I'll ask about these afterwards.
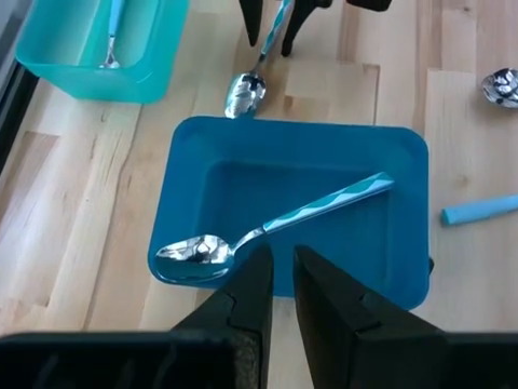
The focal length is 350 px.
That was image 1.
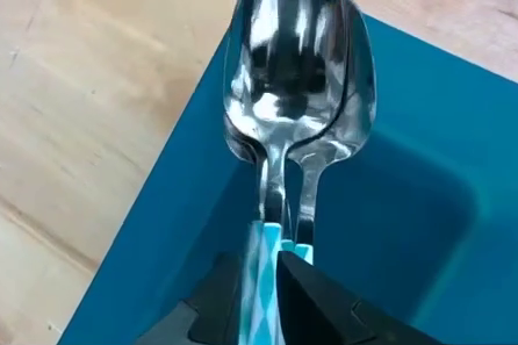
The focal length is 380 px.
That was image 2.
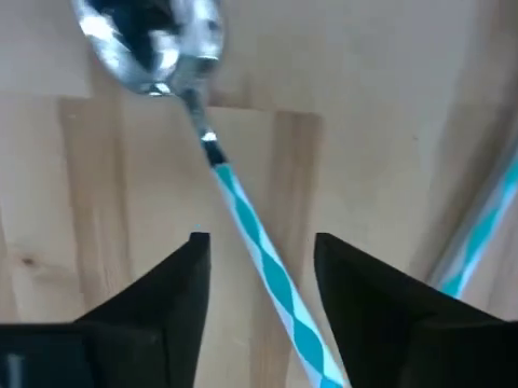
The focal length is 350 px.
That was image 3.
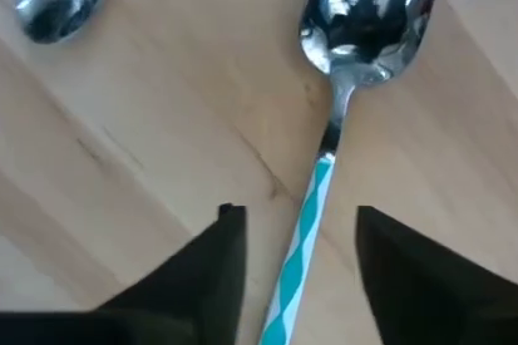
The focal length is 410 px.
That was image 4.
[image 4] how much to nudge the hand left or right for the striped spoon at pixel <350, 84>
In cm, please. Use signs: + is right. 1.7
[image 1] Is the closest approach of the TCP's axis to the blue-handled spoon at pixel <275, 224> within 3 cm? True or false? false
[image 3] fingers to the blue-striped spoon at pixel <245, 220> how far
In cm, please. 3.0
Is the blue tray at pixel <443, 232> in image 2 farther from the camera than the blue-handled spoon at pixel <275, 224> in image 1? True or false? false
